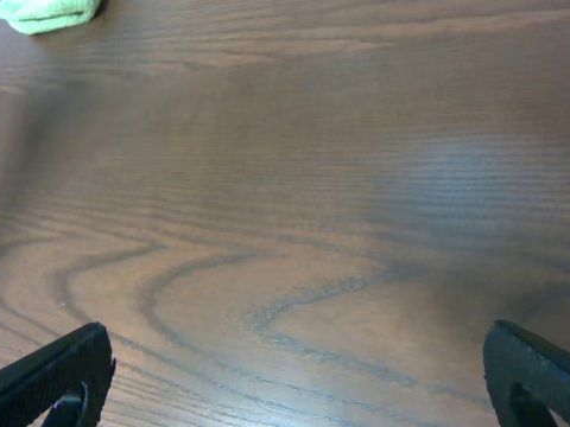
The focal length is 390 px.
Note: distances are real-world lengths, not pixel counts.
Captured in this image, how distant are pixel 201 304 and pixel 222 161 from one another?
0.377 ft

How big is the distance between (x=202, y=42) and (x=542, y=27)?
0.29 metres

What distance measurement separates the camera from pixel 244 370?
0.792ft

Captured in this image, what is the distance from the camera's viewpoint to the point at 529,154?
22.9 cm

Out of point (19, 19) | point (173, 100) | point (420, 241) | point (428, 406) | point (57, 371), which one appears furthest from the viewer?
point (19, 19)

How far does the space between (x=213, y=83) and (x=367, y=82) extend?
0.478ft

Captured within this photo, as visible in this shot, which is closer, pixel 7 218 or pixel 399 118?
pixel 399 118

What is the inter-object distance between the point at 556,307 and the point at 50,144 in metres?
0.46

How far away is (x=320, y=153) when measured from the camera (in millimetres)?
284

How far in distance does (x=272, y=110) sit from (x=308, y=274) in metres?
0.14

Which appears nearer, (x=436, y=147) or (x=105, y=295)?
(x=436, y=147)

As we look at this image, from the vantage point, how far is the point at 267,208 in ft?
0.92

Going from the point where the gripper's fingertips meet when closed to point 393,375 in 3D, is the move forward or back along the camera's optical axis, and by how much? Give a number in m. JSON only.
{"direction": "forward", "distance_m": 0.115}

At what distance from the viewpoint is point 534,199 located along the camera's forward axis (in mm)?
218

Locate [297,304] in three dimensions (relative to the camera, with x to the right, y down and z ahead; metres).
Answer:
(0.008, 0.058, 0.245)

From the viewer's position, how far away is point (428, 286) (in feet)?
0.73

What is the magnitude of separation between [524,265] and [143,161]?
305mm

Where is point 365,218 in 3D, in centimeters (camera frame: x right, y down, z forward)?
(5.3, 0.3, 25.1)

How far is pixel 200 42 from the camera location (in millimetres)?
389

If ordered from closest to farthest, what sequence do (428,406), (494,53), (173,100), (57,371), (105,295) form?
(57,371), (428,406), (494,53), (105,295), (173,100)

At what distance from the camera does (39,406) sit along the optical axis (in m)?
0.07

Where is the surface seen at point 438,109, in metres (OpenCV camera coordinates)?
(0.106, -0.072, 0.263)

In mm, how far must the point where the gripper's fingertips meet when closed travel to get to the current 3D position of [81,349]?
47

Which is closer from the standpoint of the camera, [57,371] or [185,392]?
[57,371]

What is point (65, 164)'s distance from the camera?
389 millimetres

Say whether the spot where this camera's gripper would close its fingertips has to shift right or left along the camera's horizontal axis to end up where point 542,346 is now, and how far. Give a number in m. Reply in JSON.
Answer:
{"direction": "right", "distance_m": 0.050}

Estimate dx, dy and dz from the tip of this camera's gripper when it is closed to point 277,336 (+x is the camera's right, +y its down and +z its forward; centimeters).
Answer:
(-0.6, 4.3, 14.7)
